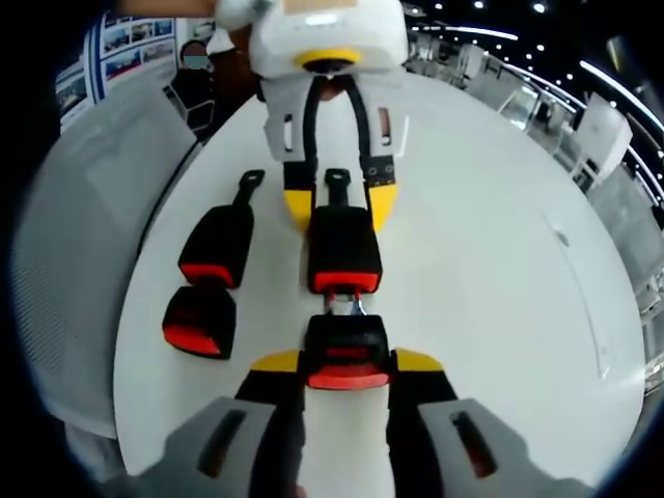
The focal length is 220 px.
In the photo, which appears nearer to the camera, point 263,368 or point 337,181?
point 263,368

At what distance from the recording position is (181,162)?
25.8cm

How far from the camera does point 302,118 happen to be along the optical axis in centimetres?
12.0

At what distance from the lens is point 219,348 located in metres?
0.112

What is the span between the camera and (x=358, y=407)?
0.116 metres

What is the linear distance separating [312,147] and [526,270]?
0.854ft

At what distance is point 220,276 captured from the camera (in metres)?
0.139

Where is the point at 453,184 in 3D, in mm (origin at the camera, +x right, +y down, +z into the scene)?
(157, -95, 262)

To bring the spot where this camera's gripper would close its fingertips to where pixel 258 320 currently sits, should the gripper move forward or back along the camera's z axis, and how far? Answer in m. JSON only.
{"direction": "forward", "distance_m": 0.020}

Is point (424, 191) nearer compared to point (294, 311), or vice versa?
point (294, 311)

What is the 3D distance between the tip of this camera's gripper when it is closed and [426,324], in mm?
68

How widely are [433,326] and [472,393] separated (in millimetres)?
67

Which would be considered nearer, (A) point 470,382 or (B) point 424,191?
(A) point 470,382

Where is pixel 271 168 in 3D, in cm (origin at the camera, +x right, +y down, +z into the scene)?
(-8.5, -10.6, 25.0)

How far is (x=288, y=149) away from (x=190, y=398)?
0.193m

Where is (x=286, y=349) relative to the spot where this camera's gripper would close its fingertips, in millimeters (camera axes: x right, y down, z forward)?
(-40, 3, 10)

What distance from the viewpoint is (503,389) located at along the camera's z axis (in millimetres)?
116

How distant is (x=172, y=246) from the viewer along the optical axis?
17.6 centimetres

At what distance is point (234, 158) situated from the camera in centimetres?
26.7

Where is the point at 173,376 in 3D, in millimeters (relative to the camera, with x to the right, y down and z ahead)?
(-126, 93, 110)

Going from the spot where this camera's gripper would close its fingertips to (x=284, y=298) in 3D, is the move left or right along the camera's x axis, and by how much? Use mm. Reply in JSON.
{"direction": "left", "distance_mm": 45}

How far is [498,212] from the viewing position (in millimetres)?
240

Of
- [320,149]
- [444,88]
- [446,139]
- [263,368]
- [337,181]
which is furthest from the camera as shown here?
[444,88]

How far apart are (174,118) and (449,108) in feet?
2.522

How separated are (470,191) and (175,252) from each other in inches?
14.32

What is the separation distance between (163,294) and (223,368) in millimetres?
92

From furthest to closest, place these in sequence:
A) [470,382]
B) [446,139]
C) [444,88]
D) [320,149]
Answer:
[444,88] > [446,139] > [320,149] > [470,382]
